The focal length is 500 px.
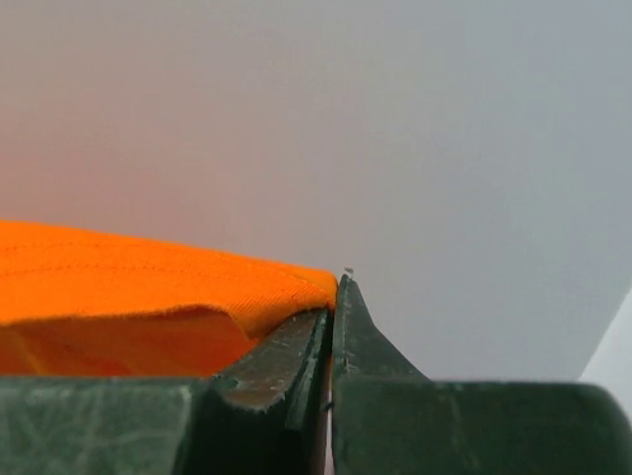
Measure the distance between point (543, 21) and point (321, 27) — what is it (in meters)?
0.139

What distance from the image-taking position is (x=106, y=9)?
279 millimetres

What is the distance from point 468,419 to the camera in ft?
0.105

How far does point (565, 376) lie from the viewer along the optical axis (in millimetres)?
426

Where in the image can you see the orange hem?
(127, 283)

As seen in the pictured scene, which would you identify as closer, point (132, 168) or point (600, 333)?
point (132, 168)

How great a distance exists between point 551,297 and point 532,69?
0.595 ft

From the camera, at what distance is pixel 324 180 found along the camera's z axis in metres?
0.330

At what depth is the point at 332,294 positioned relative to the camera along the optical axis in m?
0.132

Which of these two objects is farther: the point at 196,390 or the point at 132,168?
the point at 132,168

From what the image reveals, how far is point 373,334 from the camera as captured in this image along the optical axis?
101 millimetres

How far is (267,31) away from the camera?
288mm

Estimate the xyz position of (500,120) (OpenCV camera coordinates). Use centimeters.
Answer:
(12.2, -7.7, 32.1)

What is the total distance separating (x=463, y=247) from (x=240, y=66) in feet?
0.651

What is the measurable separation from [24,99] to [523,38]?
300 mm

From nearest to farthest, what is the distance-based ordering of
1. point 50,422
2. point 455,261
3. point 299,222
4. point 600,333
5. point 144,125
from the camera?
1. point 50,422
2. point 144,125
3. point 299,222
4. point 455,261
5. point 600,333

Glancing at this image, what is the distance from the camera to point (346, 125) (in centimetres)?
31.5

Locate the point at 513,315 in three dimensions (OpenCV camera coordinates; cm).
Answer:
(16.1, 6.3, 39.7)
